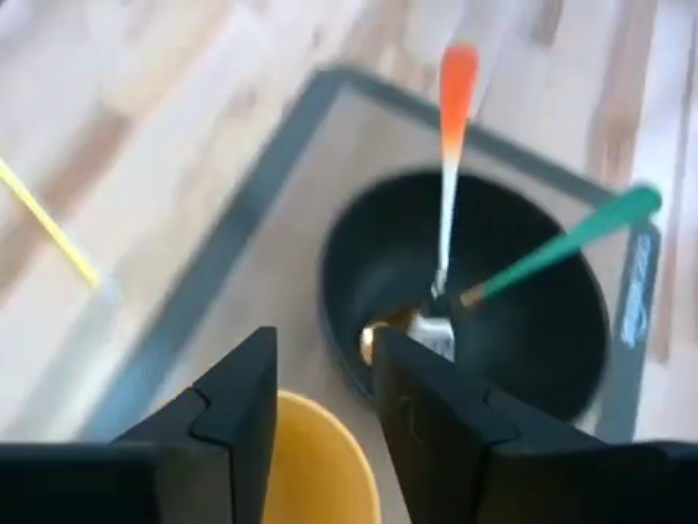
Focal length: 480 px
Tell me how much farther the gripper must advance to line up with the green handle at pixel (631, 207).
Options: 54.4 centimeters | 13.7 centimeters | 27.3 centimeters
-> 13.7 centimeters
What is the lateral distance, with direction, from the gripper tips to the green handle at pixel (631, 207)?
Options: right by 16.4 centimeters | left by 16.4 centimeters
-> right by 16.4 centimeters
